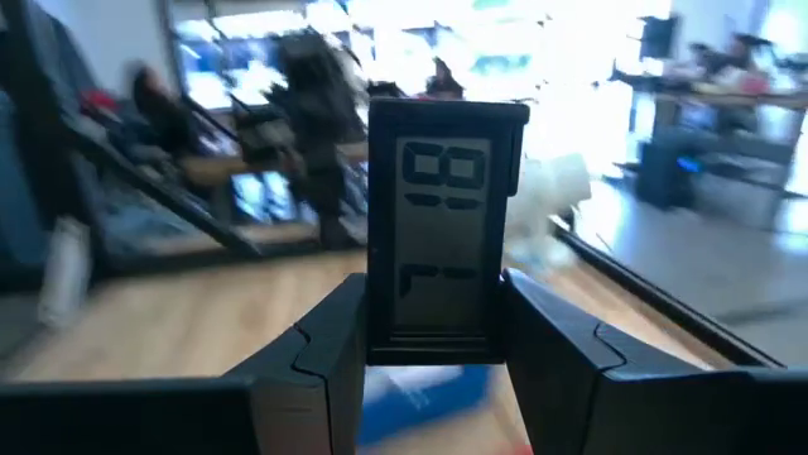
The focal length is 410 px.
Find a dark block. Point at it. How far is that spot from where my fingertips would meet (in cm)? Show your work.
Where the fingertips would meet: pixel (441, 293), depth ≈ 10.9 cm
Dark block: pixel (441, 240), depth ≈ 9.7 cm
Forward = object depth − fingertip depth = 9.7 − 10.9 = -1.2 cm
Right of the fingertips ≈ -0.1 cm
Down from the fingertips ≈ -1.4 cm
Distance = √(forward² + right² + down²) = √((-1.2)² + (-0.1)² + (-1.4)²) = 1.8 cm
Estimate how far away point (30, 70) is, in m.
0.532
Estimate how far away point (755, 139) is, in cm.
280.5
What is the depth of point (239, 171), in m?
1.613
